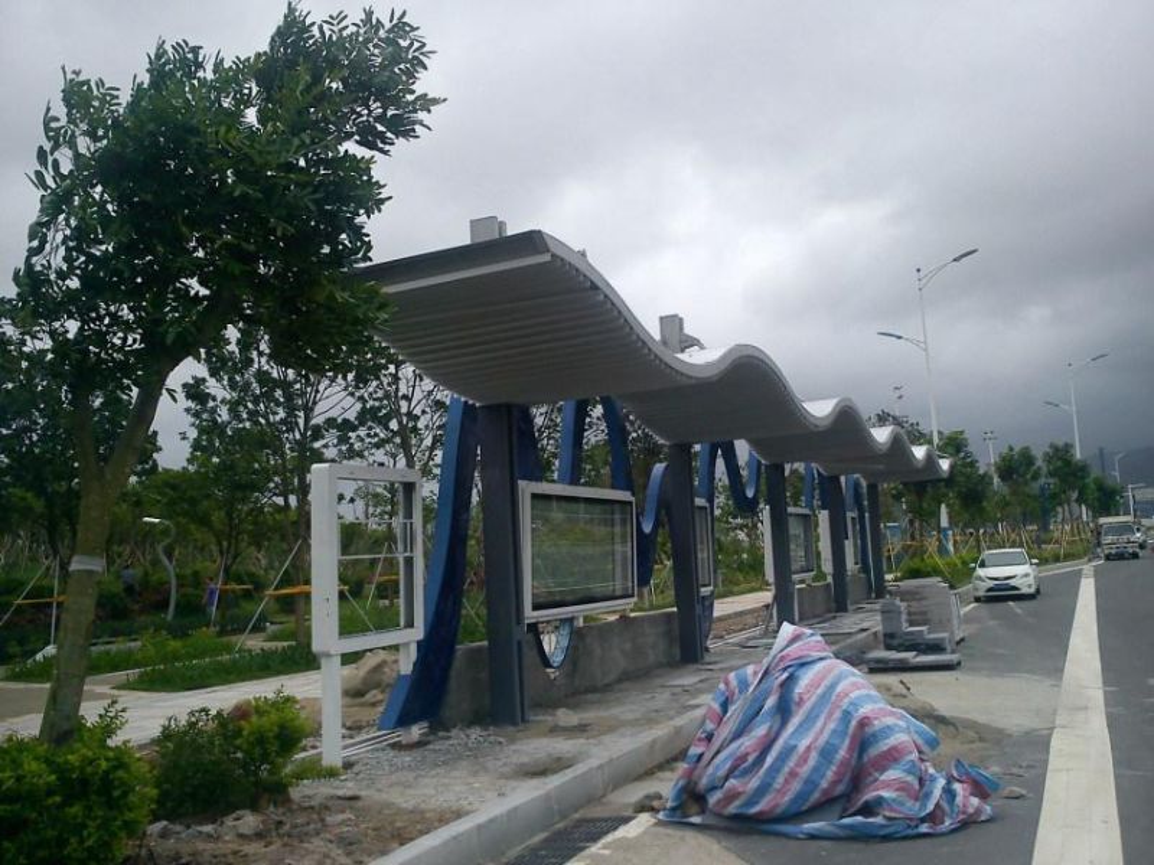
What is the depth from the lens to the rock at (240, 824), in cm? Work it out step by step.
Edges: (221, 825), (264, 825)
Physical size parallel to the image plane ≈ 23.6 cm
Apparent size = 264 - 221 = 43 px
Focal length ≈ 1090 px
Distance from the camera = focal length · physical size / apparent size = 1090 · 23.6 / 43 = 598.2 cm
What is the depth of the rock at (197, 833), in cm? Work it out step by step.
Edges: (181, 834), (218, 831)
Physical size parallel to the image plane ≈ 20.1 cm
Apparent size = √((218 - 181)² + (834 - 831)²) = 37 px
Distance from the camera = focal length · physical size / apparent size = 1090 · 20.1 / 37 = 592.1 cm
